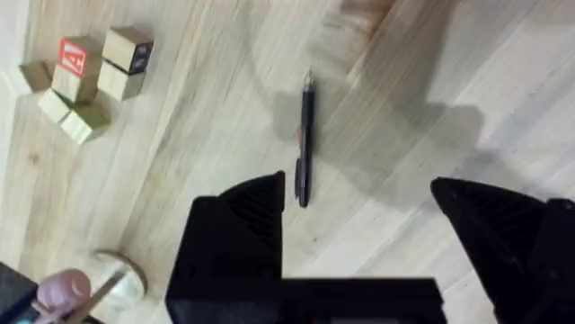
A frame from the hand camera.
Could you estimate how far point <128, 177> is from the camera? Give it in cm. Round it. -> Point <128, 177> sits about 40 cm away.
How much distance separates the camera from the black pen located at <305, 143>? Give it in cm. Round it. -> Its depth is about 32 cm.
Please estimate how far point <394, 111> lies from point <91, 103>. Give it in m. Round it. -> Straight line: 0.33 m.
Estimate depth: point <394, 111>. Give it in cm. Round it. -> It's about 30 cm away.
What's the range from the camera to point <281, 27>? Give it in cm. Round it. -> About 30 cm.
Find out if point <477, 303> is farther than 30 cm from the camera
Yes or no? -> Yes
